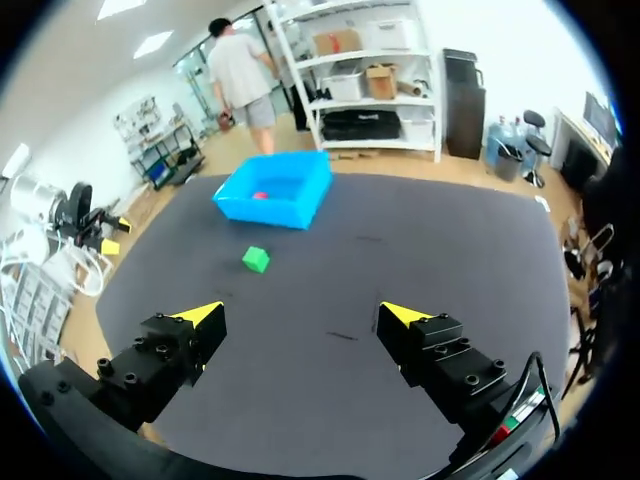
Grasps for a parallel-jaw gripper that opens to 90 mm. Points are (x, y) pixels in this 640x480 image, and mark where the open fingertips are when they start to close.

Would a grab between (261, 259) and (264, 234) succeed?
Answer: No

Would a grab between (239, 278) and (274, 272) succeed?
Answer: No

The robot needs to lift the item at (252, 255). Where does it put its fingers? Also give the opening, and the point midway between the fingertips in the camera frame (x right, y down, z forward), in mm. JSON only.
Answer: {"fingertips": [[246, 279], [270, 245]], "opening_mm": 79, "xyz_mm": [-88, 51, 367]}

